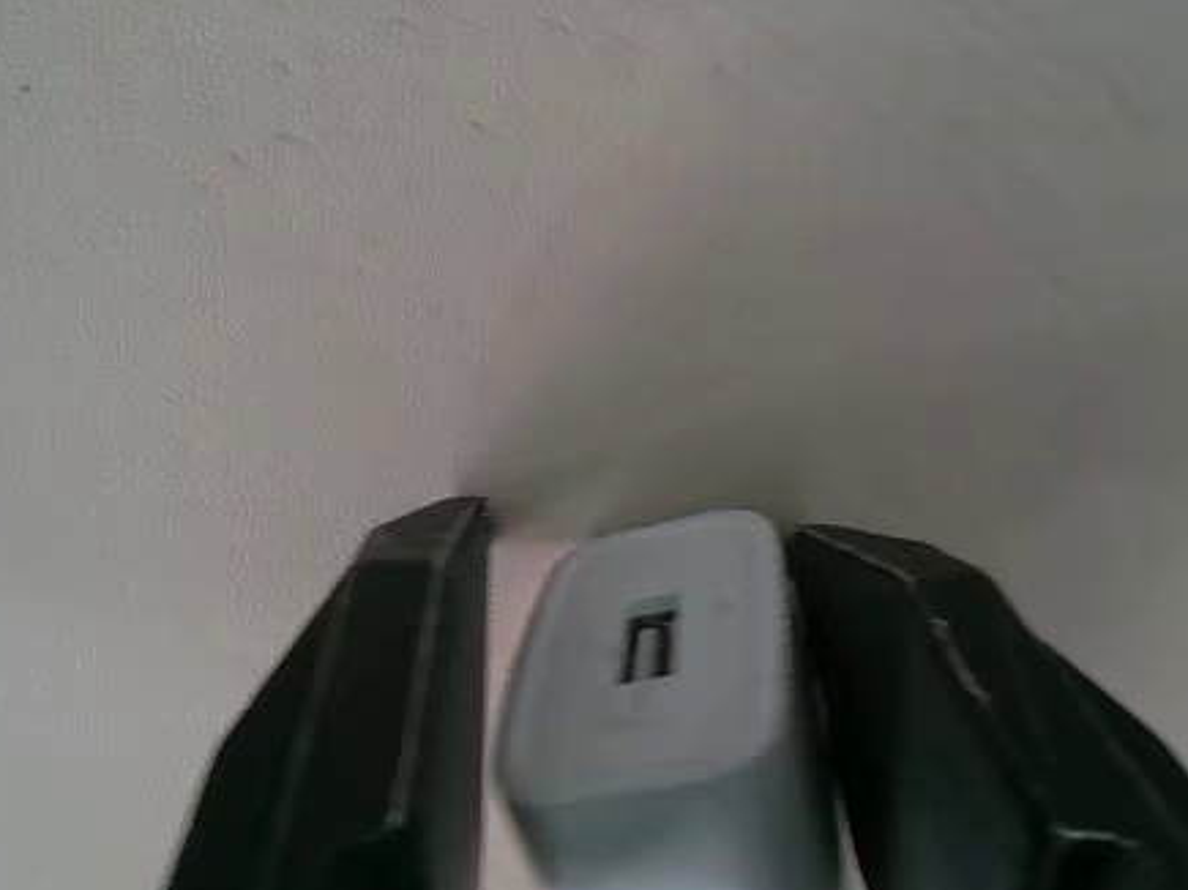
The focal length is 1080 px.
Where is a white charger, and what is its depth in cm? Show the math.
Location: (662, 738)
Opposite edges: (522, 842), (832, 776)
Span in pixels = √((832 - 522)² + (842 - 776)²) = 317 px
Real span ≈ 2.5 cm
Depth = focal length × real span / span in pixels = 1080 × 2.5 / 317 = 8.5 cm
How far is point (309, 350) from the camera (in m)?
0.098
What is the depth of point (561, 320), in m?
0.095
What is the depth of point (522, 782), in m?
0.079
